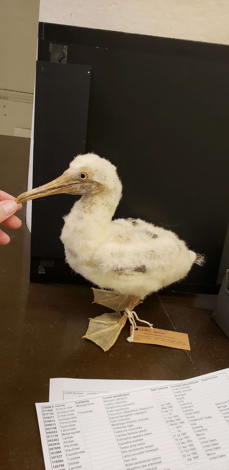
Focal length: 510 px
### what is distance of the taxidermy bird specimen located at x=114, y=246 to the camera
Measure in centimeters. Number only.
56.4

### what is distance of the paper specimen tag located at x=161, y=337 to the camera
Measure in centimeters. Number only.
62.9

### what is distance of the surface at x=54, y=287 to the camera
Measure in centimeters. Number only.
69.9

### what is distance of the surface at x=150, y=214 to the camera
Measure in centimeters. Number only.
67.8

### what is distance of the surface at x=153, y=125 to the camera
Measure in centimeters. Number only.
63.0

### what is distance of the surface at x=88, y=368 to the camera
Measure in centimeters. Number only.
56.8

